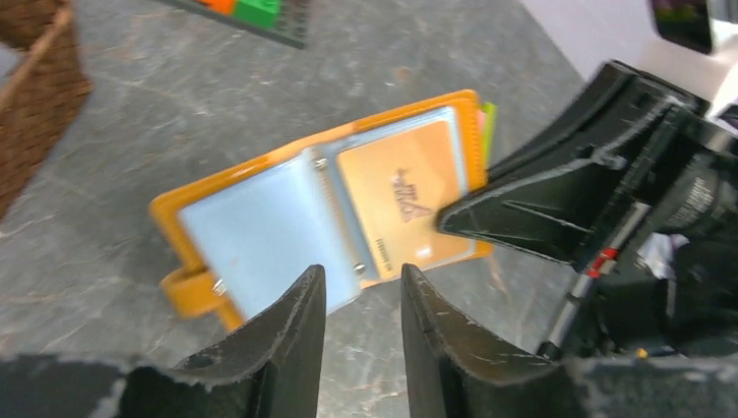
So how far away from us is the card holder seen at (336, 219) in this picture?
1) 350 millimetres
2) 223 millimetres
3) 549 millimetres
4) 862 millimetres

2) 223 millimetres

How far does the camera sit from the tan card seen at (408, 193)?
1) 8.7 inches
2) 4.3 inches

1) 8.7 inches

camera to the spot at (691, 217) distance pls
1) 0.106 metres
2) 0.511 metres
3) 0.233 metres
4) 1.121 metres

3) 0.233 metres

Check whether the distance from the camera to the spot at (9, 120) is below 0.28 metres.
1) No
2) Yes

2) Yes

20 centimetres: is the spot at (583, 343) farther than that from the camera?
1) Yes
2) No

1) Yes

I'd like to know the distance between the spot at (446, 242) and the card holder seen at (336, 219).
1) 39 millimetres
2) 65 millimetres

2) 65 millimetres

